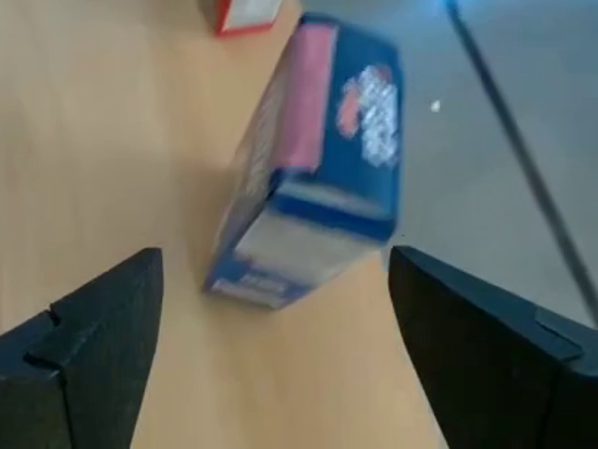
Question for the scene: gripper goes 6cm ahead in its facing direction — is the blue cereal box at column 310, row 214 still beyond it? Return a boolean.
False

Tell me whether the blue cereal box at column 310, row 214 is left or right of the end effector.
right

